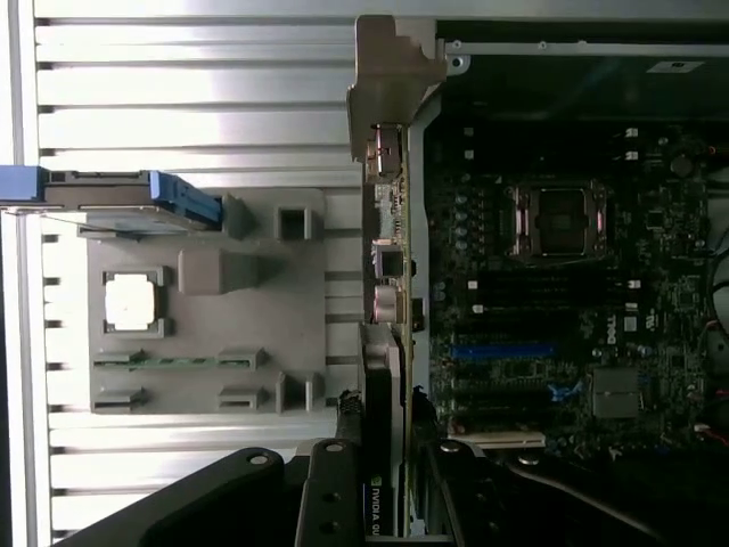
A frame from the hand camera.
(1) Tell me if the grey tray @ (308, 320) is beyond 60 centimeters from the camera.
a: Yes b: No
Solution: b
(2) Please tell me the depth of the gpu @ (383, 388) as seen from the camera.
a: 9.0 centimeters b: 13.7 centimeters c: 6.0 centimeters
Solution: b
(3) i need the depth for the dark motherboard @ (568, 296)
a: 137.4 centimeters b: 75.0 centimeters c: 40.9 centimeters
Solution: c
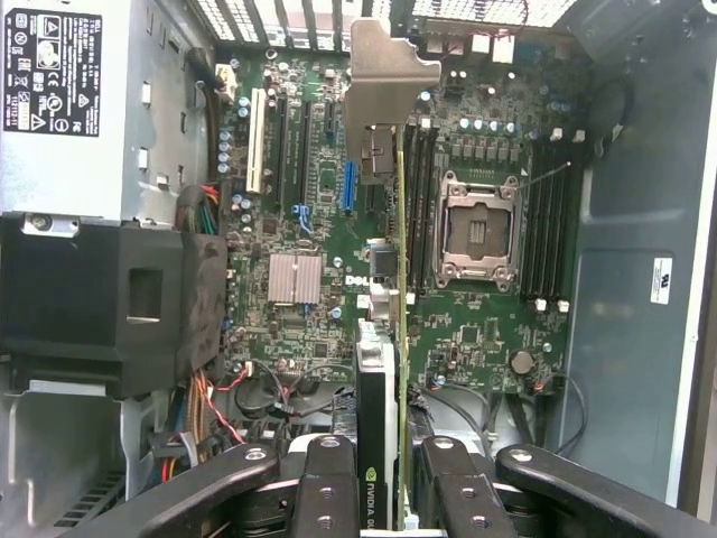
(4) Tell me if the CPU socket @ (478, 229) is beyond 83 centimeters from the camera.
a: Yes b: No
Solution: b
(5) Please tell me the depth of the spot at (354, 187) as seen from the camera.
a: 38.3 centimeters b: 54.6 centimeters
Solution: a
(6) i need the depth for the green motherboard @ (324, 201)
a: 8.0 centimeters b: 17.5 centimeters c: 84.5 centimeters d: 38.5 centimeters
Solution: d
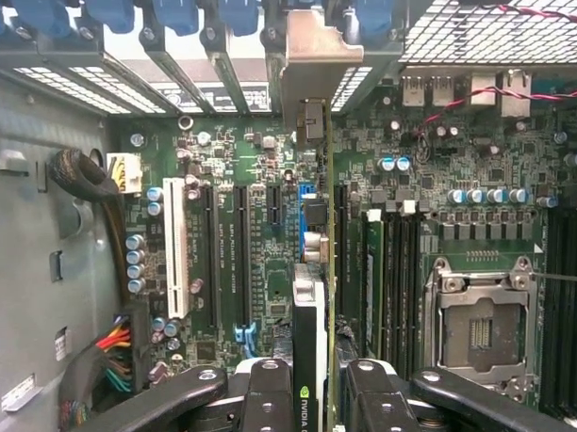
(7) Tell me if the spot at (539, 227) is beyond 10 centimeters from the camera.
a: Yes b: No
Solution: a
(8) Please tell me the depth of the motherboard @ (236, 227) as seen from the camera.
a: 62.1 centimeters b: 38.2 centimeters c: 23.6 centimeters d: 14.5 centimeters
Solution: c
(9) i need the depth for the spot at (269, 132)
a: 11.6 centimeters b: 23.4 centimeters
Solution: b
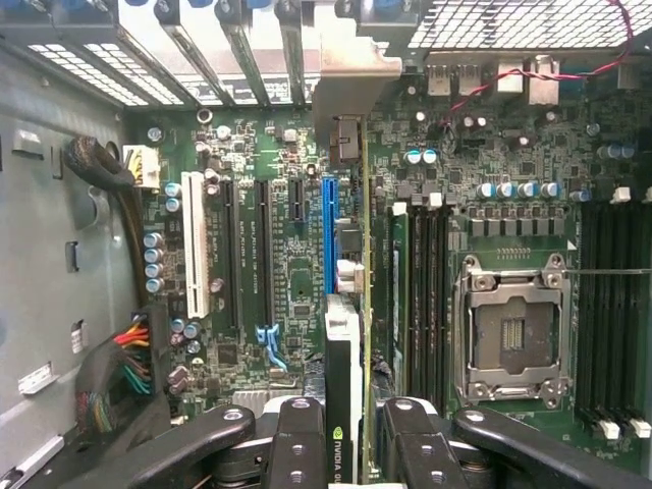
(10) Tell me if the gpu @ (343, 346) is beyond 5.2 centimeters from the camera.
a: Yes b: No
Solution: a
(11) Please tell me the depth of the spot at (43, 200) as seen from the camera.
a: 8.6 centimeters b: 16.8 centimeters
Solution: b
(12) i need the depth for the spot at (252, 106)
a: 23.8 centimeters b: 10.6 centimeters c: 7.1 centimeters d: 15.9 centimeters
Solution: a
